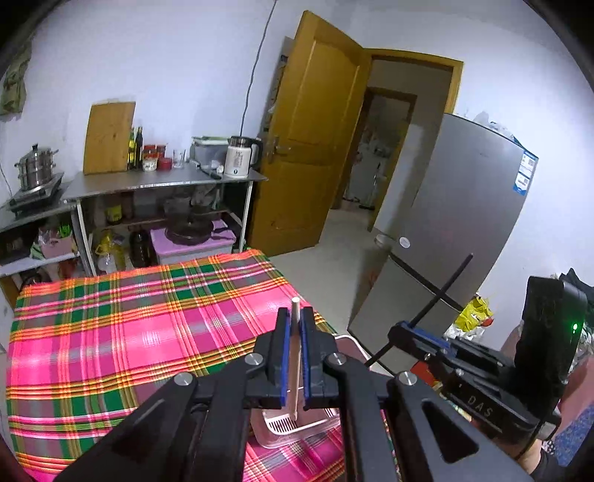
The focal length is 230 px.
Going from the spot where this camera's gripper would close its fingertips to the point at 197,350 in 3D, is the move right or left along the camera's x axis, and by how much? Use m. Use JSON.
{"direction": "left", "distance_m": 0.172}

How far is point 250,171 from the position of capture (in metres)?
1.351

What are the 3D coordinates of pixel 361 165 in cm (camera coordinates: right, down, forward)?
(113.2, -148.4, 345.7)

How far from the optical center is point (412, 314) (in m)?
1.032

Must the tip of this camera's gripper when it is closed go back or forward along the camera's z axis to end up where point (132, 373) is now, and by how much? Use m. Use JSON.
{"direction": "forward", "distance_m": 0.141}

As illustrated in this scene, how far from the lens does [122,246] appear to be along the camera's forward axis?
1252mm

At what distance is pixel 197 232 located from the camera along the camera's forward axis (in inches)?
50.62

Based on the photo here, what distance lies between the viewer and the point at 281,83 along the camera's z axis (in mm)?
1116

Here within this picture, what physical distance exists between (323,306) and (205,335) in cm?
125.9

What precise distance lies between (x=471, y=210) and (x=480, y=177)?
151 mm

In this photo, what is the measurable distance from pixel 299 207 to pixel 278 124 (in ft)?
2.381

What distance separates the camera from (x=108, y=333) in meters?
0.312

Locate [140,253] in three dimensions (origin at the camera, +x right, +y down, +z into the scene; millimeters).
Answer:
(-1049, -13, 1322)

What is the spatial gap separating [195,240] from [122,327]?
97.7 cm

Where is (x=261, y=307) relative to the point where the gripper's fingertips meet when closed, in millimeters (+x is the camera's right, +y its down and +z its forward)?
(-70, 81, 362)

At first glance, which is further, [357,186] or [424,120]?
[357,186]

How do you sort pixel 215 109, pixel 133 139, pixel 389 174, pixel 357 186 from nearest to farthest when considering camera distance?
pixel 133 139
pixel 215 109
pixel 389 174
pixel 357 186

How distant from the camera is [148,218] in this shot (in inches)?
49.46

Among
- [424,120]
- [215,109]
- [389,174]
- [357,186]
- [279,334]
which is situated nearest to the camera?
[279,334]

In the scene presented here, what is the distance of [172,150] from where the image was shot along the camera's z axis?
4.096ft

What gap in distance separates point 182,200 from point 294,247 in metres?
1.067

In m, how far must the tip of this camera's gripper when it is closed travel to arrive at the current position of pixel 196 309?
0.382

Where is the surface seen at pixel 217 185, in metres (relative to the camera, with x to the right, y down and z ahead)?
(-0.525, -0.479, 1.477)

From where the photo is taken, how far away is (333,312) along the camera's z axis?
5.066 ft

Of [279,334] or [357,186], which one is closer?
[279,334]

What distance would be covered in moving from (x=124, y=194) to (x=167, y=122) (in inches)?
20.99

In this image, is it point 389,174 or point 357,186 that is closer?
point 389,174
